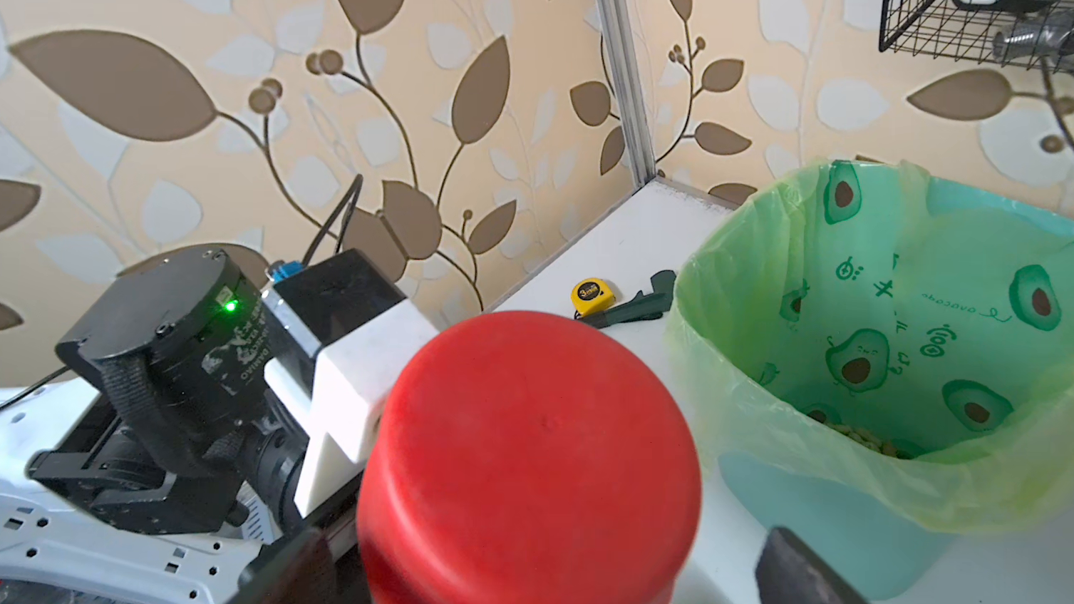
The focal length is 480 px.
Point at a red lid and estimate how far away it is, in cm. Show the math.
Position in the image: (534, 485)
Opposite edges: (373, 452), (680, 568)
Apparent size = √((680 − 373)² + (568 − 452)²) = 328 px
Physical size ≈ 5.7 cm
Distance from the camera = focal length × physical size / apparent size = 480 × 5.7 / 328 = 8.3 cm
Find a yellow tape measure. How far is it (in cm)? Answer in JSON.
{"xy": [591, 295], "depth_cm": 73.1}
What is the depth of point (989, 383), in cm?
37.8
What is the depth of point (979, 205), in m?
0.329
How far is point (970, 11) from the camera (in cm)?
32.3
